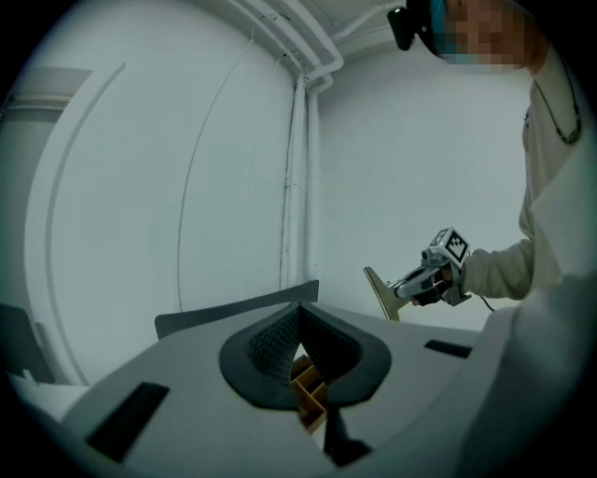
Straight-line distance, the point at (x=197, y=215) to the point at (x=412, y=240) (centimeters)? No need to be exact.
118 cm
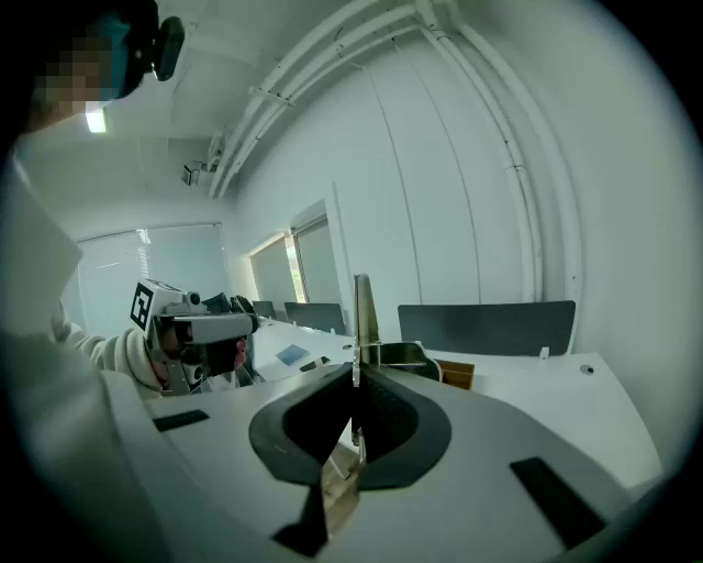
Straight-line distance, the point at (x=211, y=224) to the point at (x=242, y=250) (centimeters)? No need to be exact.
66 cm
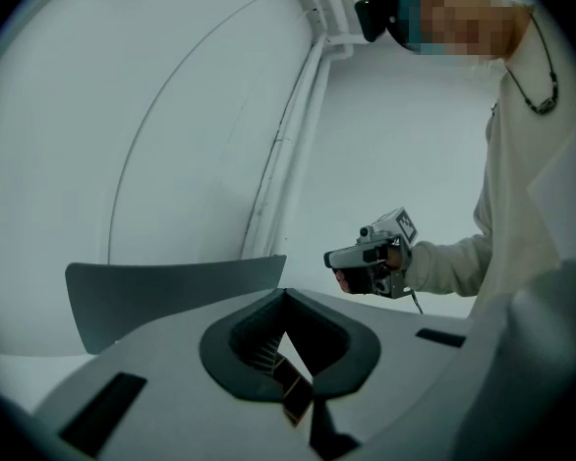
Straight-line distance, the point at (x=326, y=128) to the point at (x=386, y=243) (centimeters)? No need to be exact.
116 cm
